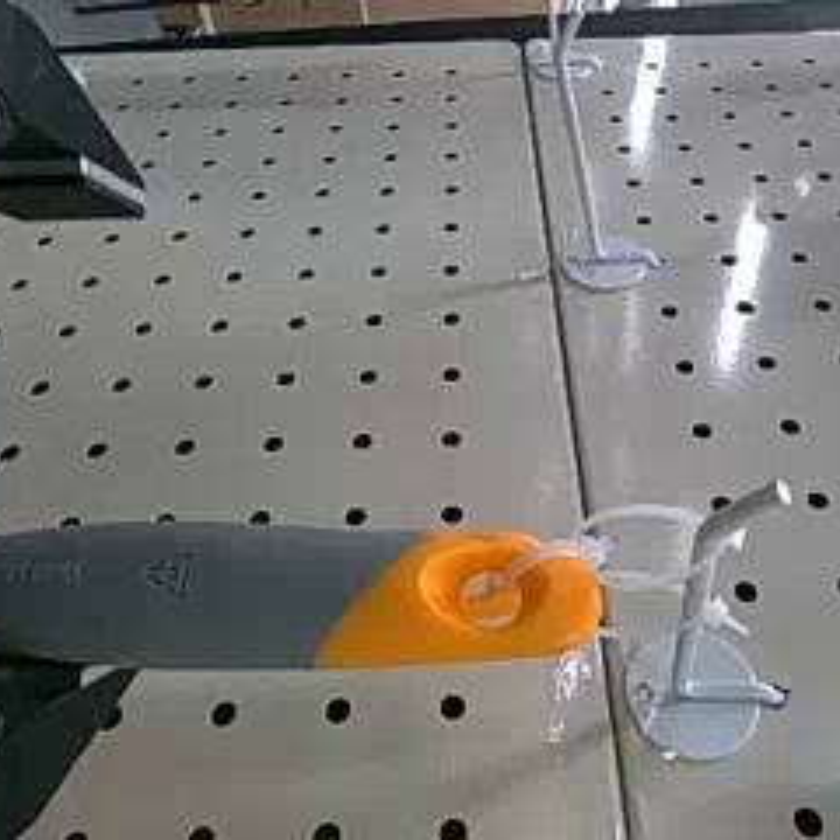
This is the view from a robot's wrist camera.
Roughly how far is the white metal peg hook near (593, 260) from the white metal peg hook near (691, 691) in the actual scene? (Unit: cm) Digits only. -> 17.0
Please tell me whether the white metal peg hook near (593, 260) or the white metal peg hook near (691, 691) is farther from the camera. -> white metal peg hook near (593, 260)
